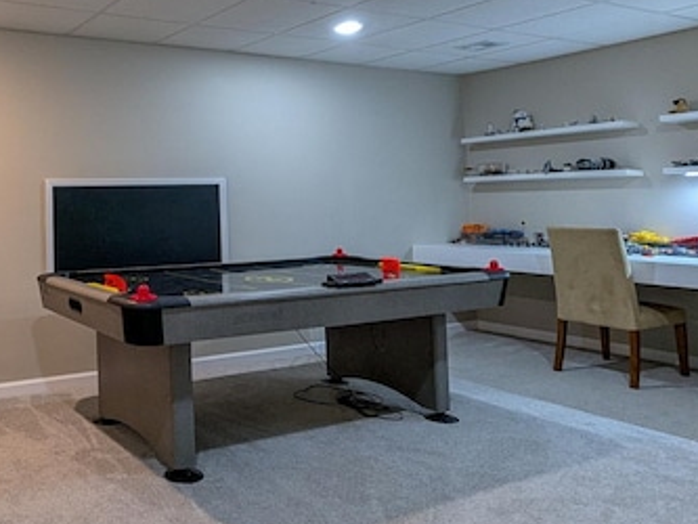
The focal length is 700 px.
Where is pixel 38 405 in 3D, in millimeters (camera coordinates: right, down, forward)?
(-1834, 852, 3867)

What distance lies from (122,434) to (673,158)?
13.6ft

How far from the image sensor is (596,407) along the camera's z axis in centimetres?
410

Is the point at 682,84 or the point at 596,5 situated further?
the point at 682,84

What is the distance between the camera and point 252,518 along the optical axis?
2.51 m

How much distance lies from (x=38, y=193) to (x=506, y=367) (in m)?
3.35

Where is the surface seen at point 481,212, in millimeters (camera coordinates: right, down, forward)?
(1151, -440, 6569)

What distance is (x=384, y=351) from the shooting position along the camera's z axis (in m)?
4.10

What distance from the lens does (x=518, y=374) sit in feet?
15.9

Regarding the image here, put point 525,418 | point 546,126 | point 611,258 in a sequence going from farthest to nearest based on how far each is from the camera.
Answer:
point 546,126, point 611,258, point 525,418

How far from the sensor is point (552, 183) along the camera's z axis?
6.01m

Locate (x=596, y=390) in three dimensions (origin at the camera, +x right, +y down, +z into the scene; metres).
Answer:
(1.45, 0.78, 4.46)

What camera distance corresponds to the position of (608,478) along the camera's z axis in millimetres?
3036

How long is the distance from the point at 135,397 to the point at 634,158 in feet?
13.3

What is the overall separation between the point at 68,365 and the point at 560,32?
13.1ft

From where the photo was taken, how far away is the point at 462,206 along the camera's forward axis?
21.7 feet

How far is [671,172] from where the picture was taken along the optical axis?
16.8ft

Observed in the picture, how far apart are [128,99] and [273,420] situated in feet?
7.70

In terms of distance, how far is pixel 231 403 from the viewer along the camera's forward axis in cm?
400

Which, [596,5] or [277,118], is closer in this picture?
[596,5]

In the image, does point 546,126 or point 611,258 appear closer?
point 611,258

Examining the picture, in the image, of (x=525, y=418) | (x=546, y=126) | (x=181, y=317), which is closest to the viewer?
(x=181, y=317)

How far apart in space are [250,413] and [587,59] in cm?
385
